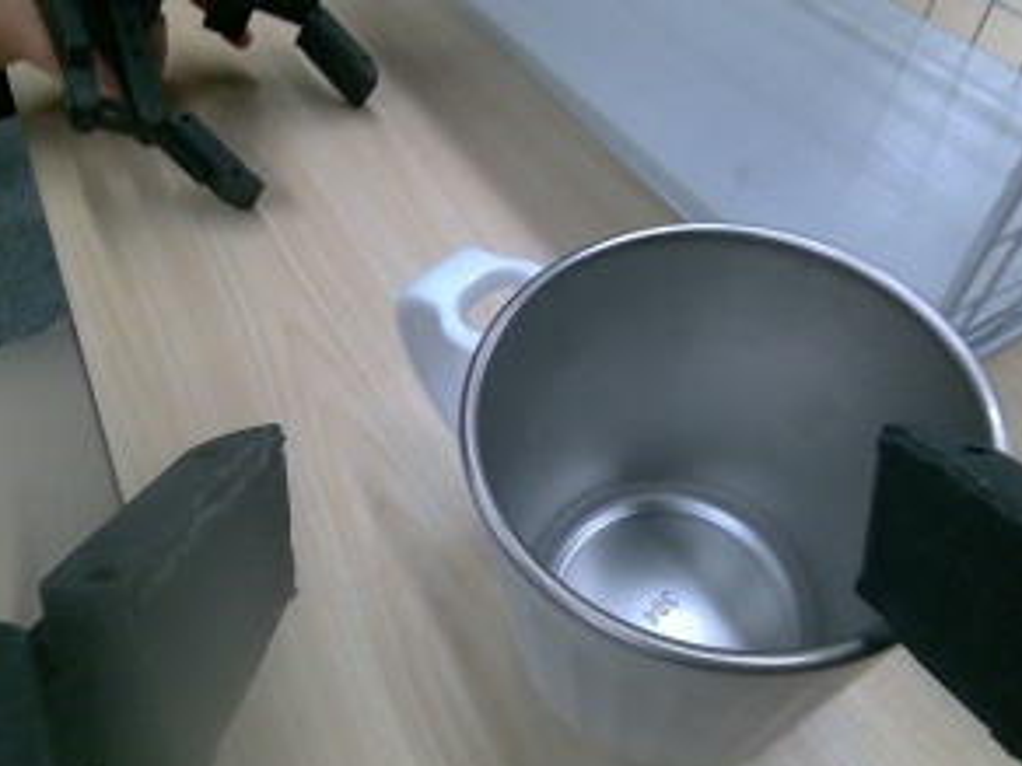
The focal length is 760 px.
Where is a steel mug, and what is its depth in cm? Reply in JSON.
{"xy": [673, 393], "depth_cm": 18.9}
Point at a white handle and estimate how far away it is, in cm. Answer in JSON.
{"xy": [470, 274], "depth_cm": 16.4}
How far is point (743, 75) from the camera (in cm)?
33.2
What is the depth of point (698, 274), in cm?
15.9
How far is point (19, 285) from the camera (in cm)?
131.5
